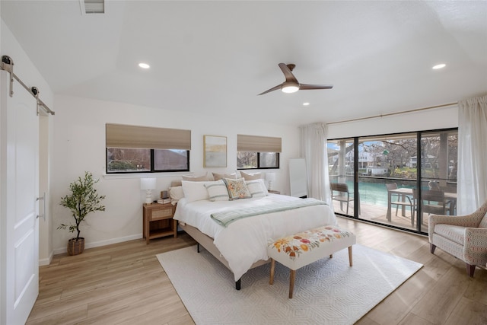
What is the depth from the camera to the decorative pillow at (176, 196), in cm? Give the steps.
Opposite edges: (174, 186), (174, 205)
True size across the line of sight: about 33.3 cm
Size in the image = 205 - 186 = 19 px
Focal length: about 210 px
Depth = focal length * true size / size in the image = 210 * 33.3 / 19 = 368.1 cm
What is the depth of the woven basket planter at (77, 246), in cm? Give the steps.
Opposite edges: (75, 237), (75, 255)
True size across the line of sight: about 25.2 cm
Size in the image = 255 - 237 = 18 px
Depth = focal length * true size / size in the image = 210 * 25.2 / 18 = 294.0 cm
